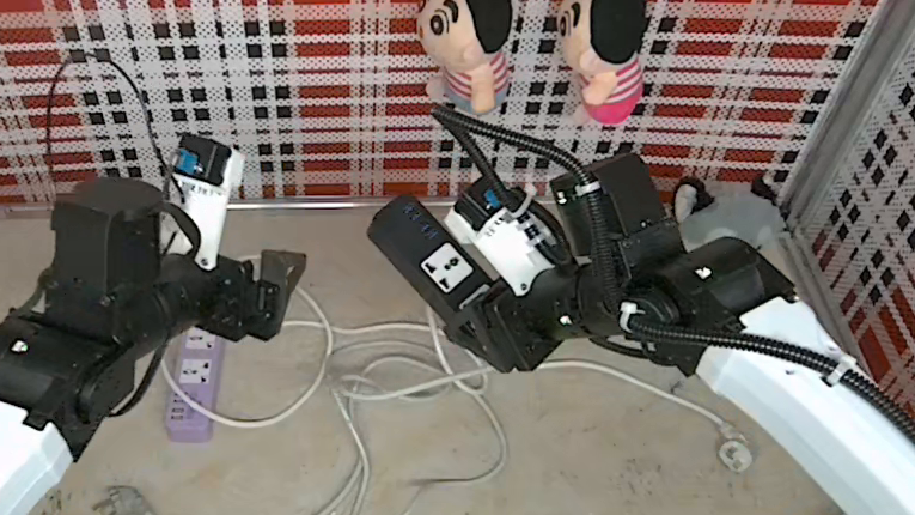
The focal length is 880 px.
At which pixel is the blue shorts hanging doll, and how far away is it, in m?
(464, 17), 0.926 m
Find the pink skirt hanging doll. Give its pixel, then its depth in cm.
(603, 25), 94.2 cm
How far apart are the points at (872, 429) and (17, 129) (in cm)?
105.6
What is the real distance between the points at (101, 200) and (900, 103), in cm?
98.7
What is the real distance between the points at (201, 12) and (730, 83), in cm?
67.8
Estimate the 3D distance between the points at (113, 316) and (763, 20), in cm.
89.7
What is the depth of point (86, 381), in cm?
51.1
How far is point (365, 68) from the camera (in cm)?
112.3
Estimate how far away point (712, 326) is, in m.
0.520
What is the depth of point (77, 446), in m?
0.514
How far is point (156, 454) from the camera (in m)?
0.987
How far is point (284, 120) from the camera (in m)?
1.192
